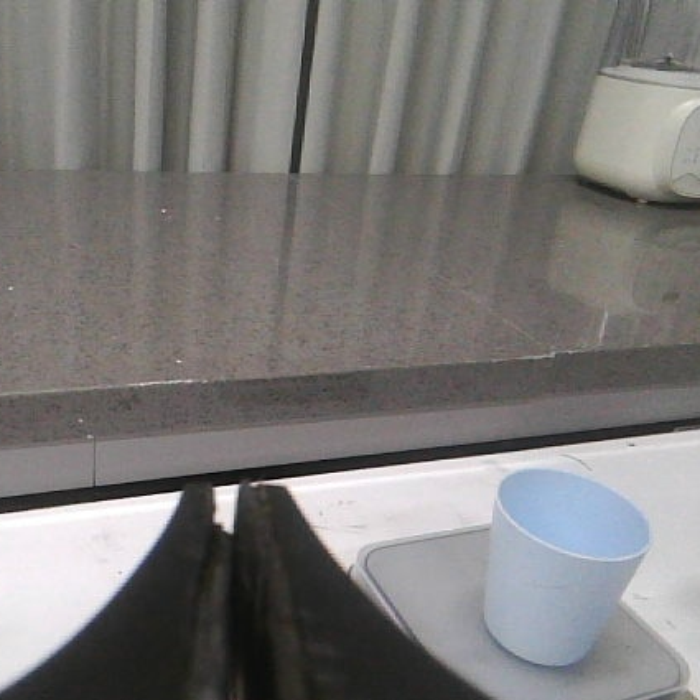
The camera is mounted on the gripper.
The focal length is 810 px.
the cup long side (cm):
10.3
